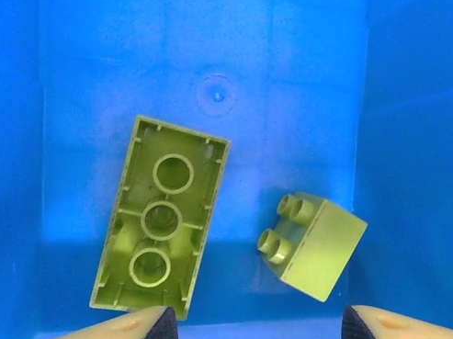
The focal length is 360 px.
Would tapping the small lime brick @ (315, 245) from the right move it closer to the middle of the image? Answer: Yes.
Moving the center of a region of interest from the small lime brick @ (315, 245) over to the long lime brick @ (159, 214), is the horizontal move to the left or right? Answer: Left.
